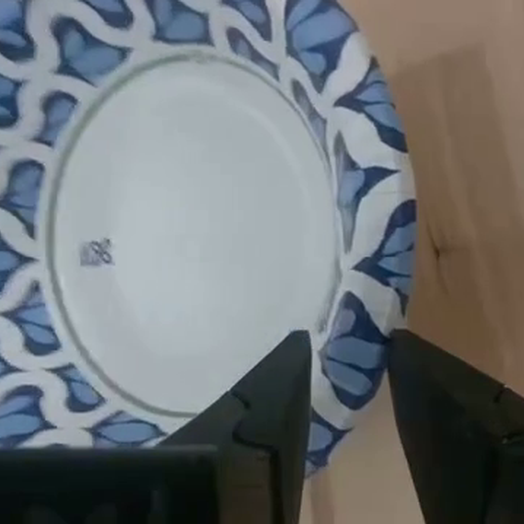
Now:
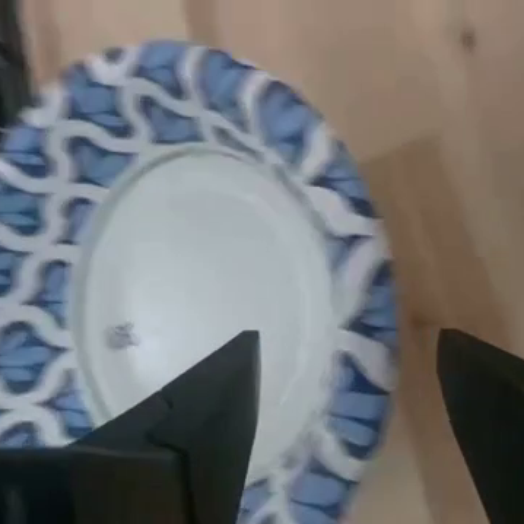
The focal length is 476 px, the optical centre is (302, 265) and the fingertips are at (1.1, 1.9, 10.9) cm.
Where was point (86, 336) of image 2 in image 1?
[56, 247]
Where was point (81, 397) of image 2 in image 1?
[47, 312]
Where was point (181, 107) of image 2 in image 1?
[194, 0]
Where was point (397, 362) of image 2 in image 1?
[406, 309]
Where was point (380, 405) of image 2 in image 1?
[379, 354]
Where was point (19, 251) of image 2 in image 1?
out of view
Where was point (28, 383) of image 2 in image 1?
out of view
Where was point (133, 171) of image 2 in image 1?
[126, 70]
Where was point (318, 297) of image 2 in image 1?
[323, 228]
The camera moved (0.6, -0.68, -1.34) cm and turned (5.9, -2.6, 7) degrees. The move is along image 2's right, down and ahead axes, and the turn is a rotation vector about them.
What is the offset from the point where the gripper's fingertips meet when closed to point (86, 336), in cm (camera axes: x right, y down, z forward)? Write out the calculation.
Match in image 1: (56, 247)
Lens distortion: small
Corrected for the turn = (56, 247) rotated by (-5.9, 2.6, -7) degrees = (84, 324)
Parallax in y = 324 - 336 = -12 px
Pixels from centre = 324 - 265 = 59 px
Depth = (focal length * move down - pixels from centre * move ahead) / parallax = (476 * (-0.68) - 59 * (-1.34)) / (-12) = (-323.68 - (-79.06)) / (-12) = -244.62 / (-12) = 20.4 cm
Right of the camera = (x - centre x) * depth / focal length = (86 - 302) * 20.4 / 476 = -9.3 cm
Down from the camera = (y - centre y) * depth / focal length = (336 - 265) * 20.4 / 476 = 3.0 cm
Offset = (right, down, depth) - fingertips = (-9.3, 3.0, 20.4) - (1.1, 1.9, 10.9) = (-10.4, 1.1, 9.5) cm
Between the fingers? no
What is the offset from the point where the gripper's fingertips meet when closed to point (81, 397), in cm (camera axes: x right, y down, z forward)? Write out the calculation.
Match in image 1: (47, 312)
Lens distortion: small
Corrected for the turn = (47, 312) rotated by (-5.9, 2.6, -7) degrees = (80, 390)
Parallax in y = 390 - 397 = -7 px, too small to triangulate
Estimated depth ≈ 20.2 cm
Right of the camera ≈ -9.5 cm
Down from the camera ≈ 5.7 cm
Offset = (right, down, depth) - fingertips = (-9.5, 5.7, 20.2) - (1.1, 1.9, 10.9) = (-10.6, 3.8, 9.3) cm
Between the fingers? no
